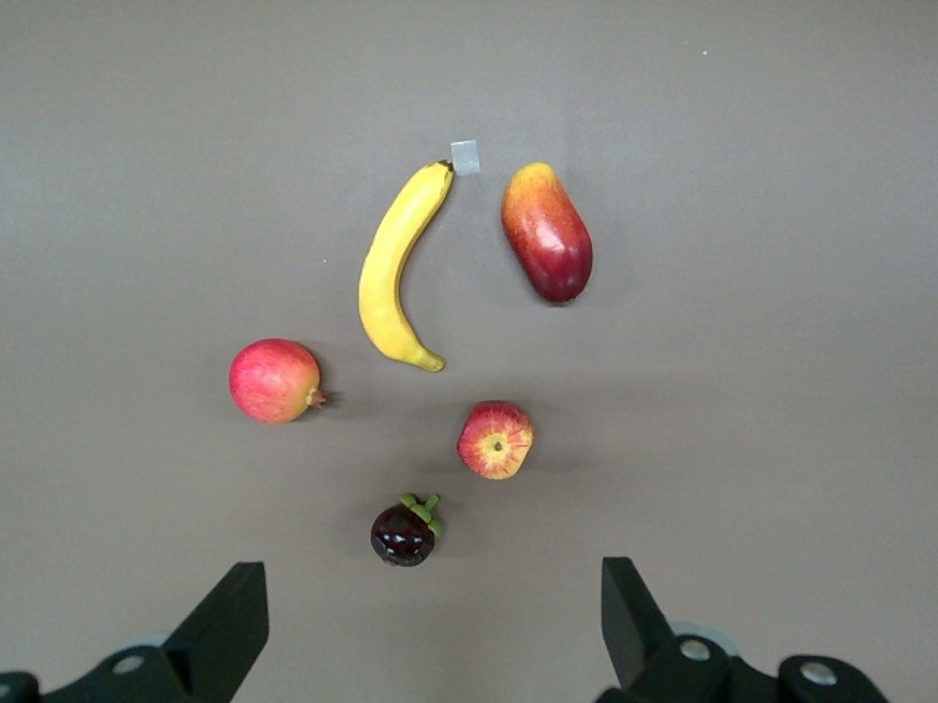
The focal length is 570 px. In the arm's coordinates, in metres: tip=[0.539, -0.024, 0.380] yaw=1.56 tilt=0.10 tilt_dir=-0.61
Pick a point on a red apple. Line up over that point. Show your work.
Red apple: pixel (496, 438)
Spot straight below the gripper: (484, 354)
Gap right in the picture ≈ 0.011 m
Gap up in the picture ≈ -0.064 m
Picture right, in the arm's axes = (cos(yaw), sin(yaw)) = (cos(1.56), sin(1.56)) = (0.011, 1.000)
Picture up, in the arm's axes = (-sin(yaw), cos(yaw)) = (-1.000, 0.011)
Move = gap right × picture right + gap up × picture up = 0.011 × (0.011, 1.000) + (-0.064) × (-1.000, 0.011) = (0.064, 0.010) m
New position = tip + move = (0.539, -0.024) + (0.064, 0.010) = (0.603, -0.014) m
Length of the move = √(0.064² + 0.010²) = 0.065 m
Already lined up (within 0.02 m)? 0.065 ≥ 0.02, so no
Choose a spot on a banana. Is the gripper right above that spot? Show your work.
Banana: pixel (421, 196)
Spot straight below the gripper: (484, 354)
Gap right in the picture ≈ -0.053 m
Gap up in the picture ≈ 0.144 m
Picture right, in the arm's axes = (cos(yaw), sin(yaw)) = (cos(1.56), sin(1.56)) = (0.011, 1.000)
Picture up, in the arm's axes = (-sin(yaw), cos(yaw)) = (-1.000, 0.011)
Move = gap right × picture right + gap up × picture up = -0.053 × (0.011, 1.000) + 0.144 × (-1.000, 0.011) = (-0.145, -0.051) m
New position = tip + move = (0.539, -0.024) + (-0.145, -0.051) = (0.394, -0.075) m
Length of the move = √((-0.145)² + (-0.051)²) = 0.154 m
Lined up (within 0.02 m)? 0.154 ≥ 0.02, so no
